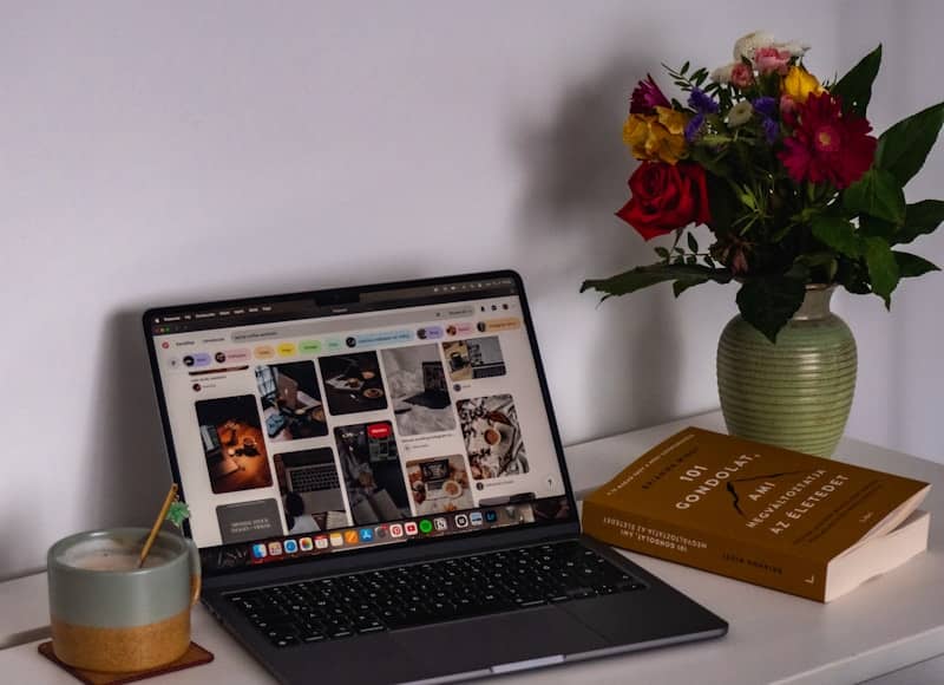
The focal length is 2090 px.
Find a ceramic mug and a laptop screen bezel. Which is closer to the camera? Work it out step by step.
Ceramic mug: pixel (122, 599), depth ≈ 127.5 cm
Laptop screen bezel: pixel (351, 298), depth ≈ 151.0 cm
Compare the depths: 127.5 < 151.0
Closer: ceramic mug
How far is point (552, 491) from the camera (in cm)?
151.0
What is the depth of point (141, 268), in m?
1.477
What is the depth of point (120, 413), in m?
1.490
